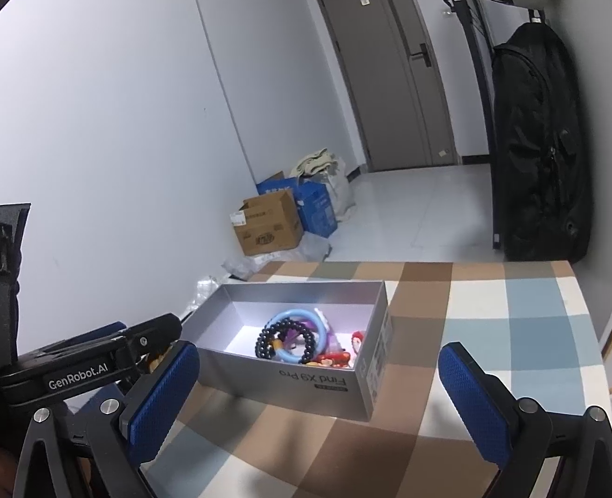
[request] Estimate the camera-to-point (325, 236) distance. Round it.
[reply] 151 centimetres
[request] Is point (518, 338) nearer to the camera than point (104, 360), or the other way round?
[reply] Point (104, 360)
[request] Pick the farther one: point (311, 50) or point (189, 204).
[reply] Point (311, 50)
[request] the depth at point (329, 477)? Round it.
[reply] 14 centimetres
